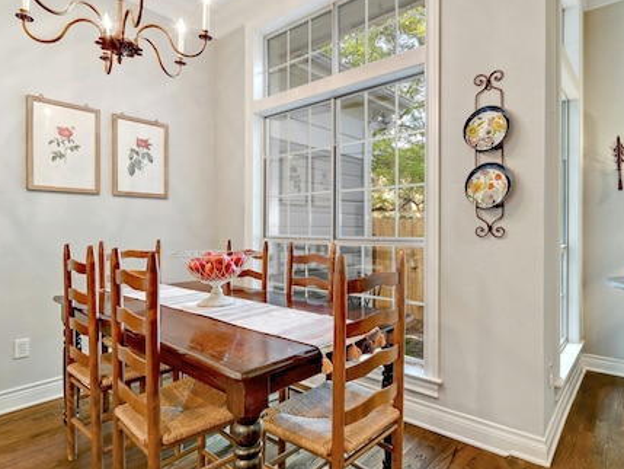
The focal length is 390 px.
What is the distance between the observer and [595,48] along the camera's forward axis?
112 inches

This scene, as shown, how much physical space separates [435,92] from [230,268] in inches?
58.4

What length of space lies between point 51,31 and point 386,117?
2316mm

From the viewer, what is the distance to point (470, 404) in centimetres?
204

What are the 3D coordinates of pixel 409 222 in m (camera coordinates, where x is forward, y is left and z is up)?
(2.50, -0.65, 0.08)

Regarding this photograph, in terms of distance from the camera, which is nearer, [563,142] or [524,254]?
[524,254]

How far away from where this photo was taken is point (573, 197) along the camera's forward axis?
2.79 meters

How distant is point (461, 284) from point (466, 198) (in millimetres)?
471

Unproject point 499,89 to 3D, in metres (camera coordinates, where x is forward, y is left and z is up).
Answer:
(1.91, -0.98, 0.75)

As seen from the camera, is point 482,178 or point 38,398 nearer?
point 482,178

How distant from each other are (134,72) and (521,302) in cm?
324

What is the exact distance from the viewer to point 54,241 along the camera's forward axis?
9.65 ft

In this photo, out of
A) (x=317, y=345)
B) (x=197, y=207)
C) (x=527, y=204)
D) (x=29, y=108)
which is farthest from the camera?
(x=197, y=207)

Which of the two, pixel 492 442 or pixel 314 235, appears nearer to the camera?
pixel 492 442

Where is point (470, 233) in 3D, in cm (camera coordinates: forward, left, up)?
(204, -87, 1)

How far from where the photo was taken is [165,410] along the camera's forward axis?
5.19 feet

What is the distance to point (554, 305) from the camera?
6.51 feet

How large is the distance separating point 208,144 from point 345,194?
1.57m

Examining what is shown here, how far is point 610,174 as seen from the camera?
278 centimetres

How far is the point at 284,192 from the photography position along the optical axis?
3407mm

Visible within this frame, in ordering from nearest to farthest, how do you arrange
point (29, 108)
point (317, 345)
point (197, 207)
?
point (317, 345) → point (29, 108) → point (197, 207)

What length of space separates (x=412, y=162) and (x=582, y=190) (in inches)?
60.8

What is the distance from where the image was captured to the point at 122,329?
5.37 ft
